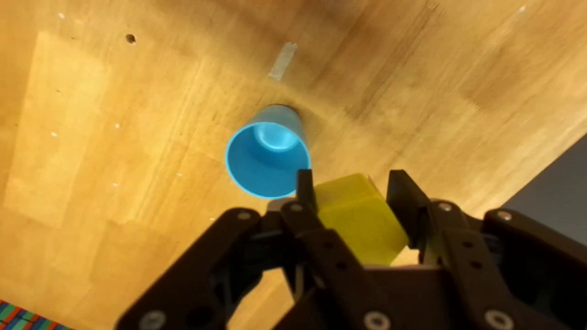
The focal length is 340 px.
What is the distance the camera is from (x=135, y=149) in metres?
0.408

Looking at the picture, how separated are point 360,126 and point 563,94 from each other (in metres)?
0.203

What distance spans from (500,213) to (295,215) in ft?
0.238

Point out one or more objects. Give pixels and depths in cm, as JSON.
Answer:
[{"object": "smaller strip", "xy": [283, 60], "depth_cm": 34.4}, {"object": "yellow block", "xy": [360, 222], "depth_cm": 14.2}]

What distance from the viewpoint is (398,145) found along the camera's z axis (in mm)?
379

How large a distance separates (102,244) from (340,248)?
1.637 ft

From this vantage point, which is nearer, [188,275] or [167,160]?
[188,275]

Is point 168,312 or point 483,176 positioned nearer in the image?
point 168,312

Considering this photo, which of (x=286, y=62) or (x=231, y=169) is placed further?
(x=286, y=62)

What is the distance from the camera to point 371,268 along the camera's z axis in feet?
0.316

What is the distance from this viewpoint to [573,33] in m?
0.314

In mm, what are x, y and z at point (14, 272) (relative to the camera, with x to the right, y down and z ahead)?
(-443, 168, 533)

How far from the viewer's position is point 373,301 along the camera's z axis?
2.84 inches

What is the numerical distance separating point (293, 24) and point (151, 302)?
30.2 centimetres

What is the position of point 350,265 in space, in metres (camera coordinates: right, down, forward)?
(0.014, 0.026, 0.087)

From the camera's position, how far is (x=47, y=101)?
387mm

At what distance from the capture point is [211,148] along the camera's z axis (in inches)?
15.70

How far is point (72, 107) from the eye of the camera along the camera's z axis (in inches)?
15.25
